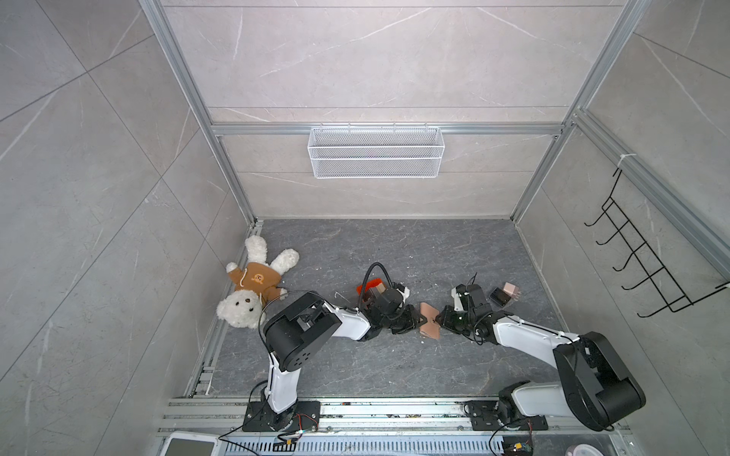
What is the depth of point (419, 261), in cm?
108.6
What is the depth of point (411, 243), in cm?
114.5
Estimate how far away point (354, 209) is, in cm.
123.4
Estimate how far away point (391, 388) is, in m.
0.801
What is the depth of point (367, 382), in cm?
80.7
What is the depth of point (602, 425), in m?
0.415
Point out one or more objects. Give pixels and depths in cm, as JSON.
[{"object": "red plastic tray", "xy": [372, 284], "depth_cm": 97.9}, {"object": "white teddy bear brown shirt", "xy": [261, 286], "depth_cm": 93.1}, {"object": "white wire mesh basket", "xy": [424, 161], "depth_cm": 100.5}, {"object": "small black pink box", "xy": [501, 296], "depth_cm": 96.0}]
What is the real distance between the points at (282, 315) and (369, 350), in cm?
42.7
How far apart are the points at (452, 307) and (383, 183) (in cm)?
56.5
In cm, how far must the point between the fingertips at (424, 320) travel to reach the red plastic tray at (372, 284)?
21.8
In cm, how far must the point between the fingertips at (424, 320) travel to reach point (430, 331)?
4.1
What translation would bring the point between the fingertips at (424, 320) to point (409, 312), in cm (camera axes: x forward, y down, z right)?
-7.3, -4.7, -6.0
